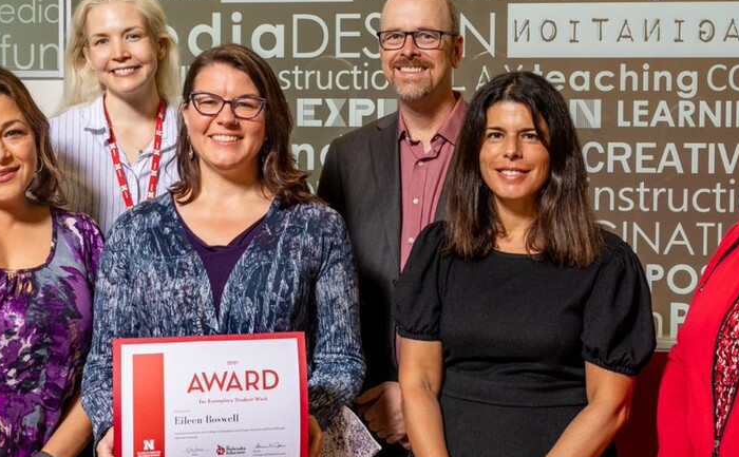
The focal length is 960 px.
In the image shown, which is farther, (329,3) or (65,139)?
(329,3)

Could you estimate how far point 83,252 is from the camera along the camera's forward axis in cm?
206

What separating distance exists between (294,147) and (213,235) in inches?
60.2

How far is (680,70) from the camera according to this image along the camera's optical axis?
3109 millimetres

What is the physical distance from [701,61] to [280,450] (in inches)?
83.0

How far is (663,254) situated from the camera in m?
3.14

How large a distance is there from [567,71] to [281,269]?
5.53 feet

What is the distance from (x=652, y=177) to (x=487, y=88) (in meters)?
1.33

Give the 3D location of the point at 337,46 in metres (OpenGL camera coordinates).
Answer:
(-0.11, 0.62, -3.31)

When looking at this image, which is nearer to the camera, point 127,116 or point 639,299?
point 639,299

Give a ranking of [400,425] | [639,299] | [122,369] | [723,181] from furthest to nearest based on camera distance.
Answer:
[723,181] → [400,425] → [639,299] → [122,369]

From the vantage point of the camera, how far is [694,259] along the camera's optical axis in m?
3.13

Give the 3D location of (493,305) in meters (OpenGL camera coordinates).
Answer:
(0.25, -0.16, -1.92)

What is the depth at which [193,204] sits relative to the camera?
75.6 inches

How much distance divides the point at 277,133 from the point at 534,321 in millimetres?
635

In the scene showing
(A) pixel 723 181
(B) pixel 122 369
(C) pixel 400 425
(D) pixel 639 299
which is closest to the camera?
(B) pixel 122 369

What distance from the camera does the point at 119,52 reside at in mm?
2503

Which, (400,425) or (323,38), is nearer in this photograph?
(400,425)

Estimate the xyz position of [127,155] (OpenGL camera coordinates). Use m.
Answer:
(-0.62, 0.18, -2.49)

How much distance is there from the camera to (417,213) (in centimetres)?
248

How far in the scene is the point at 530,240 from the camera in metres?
1.98

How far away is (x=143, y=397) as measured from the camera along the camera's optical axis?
1.60m

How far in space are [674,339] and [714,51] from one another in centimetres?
95
